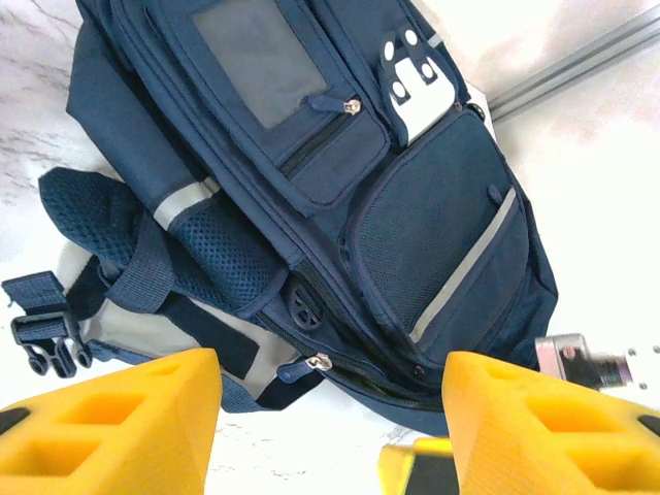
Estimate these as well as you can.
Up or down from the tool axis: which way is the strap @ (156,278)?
Down.

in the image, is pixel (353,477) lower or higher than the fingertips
Lower.

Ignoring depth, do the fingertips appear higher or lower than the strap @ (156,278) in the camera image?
Lower.

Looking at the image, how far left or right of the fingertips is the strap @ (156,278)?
90 millimeters to the left.

